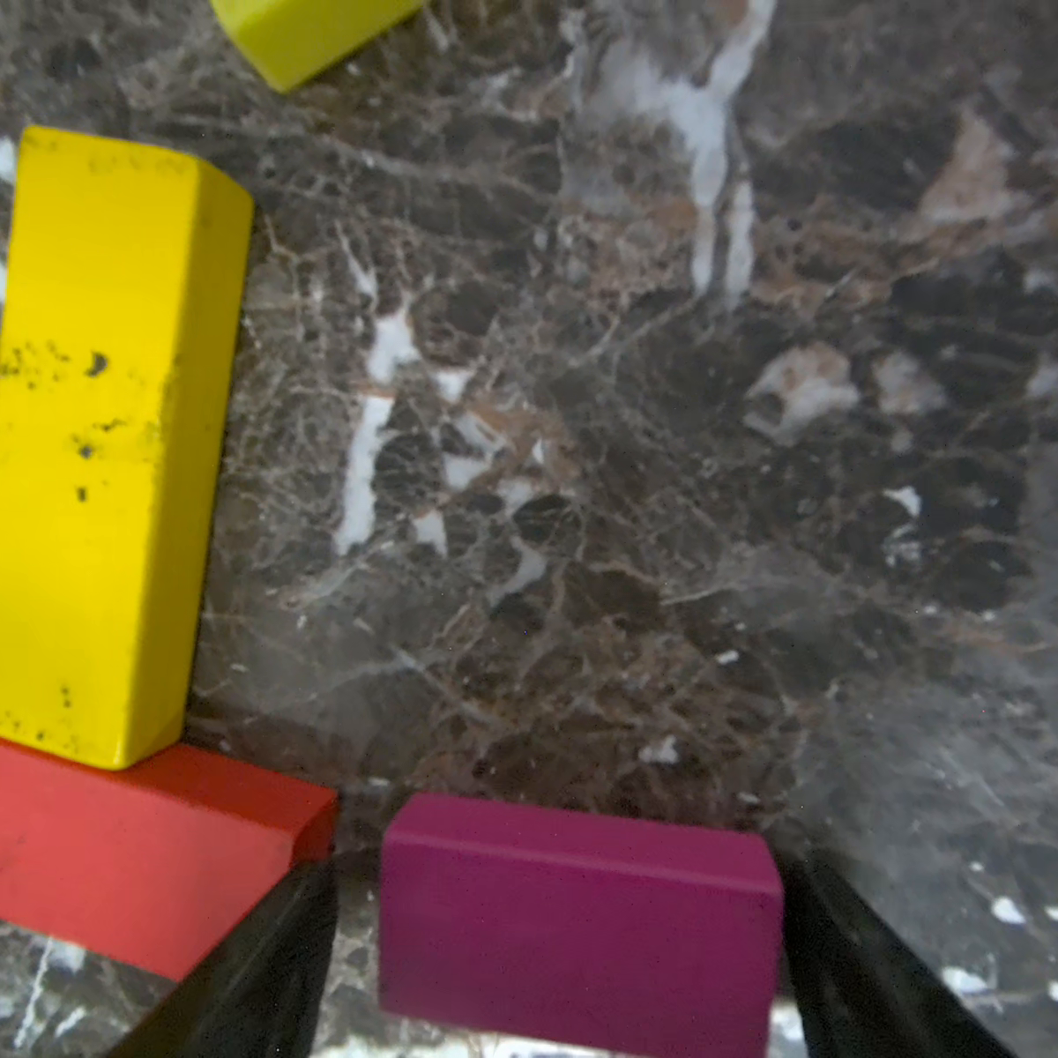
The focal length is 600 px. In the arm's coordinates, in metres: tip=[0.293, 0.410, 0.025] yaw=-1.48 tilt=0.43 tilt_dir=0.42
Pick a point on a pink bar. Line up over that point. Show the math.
Pink bar: at (573, 927)
Going straight down, the gripper lands at: (559, 882)
Offset right in the picture ≈ 0.003 m
Offset up in the picture ≈ -0.001 m
Picture right, in the arm's axes = (cos(yaw), sin(yaw)) = (cos(-1.48), sin(-1.48)) = (0.091, -0.996)
Picture up, in the arm's axes = (-sin(yaw), cos(yaw)) = (0.996, 0.091)
Move = offset right × picture right + offset up × picture up = 0.003 × (0.091, -0.996) + (-0.001) × (0.996, 0.091) = (-0.001, -0.003) m
Target = tip + move = (0.293, 0.410) + (-0.001, -0.003) = (0.292, 0.407) m
Length of the move = √((-0.001)² + (-0.003)²) = 0.003 m
Lined up before moving (within 0.02 m)? 0.003 < 0.02, so yes
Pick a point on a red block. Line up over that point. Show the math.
Red block: at (132, 861)
Going straight down, the gripper lands at: (559, 882)
Offset right in the picture ≈ -0.069 m
Offset up in the picture ≈ 0.002 m
Picture right, in the arm's axes = (cos(yaw), sin(yaw)) = (cos(-1.48), sin(-1.48)) = (0.091, -0.996)
Picture up, in the arm's axes = (-sin(yaw), cos(yaw)) = (0.996, 0.091)
Move = offset right × picture right + offset up × picture up = -0.069 × (0.091, -0.996) + 0.002 × (0.996, 0.091) = (-0.004, 0.069) m
Target = tip + move = (0.293, 0.410) + (-0.004, 0.069) = (0.289, 0.479) m
Length of the move = √((-0.004)² + 0.069²) = 0.069 m
Lined up before moving (within 0.02 m)? 0.069 ≥ 0.02, so no
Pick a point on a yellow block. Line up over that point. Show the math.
Yellow block: at (132, 222)
Going straight down, the gripper lands at: (559, 882)
Offset right in the picture ≈ -0.064 m
Offset up in the picture ≈ 0.095 m
Picture right, in the arm's axes = (cos(yaw), sin(yaw)) = (cos(-1.48), sin(-1.48)) = (0.091, -0.996)
Picture up, in the arm's axes = (-sin(yaw), cos(yaw)) = (0.996, 0.091)
Move = offset right × picture right + offset up × picture up = -0.064 × (0.091, -0.996) + 0.095 × (0.996, 0.091) = (0.089, 0.072) m
Target = tip + move = (0.293, 0.410) + (0.089, 0.072) = (0.382, 0.482) m
Length of the move = √(0.089² + 0.072²) = 0.114 m
Lined up before moving (within 0.02 m)? 0.114 ≥ 0.02, so no
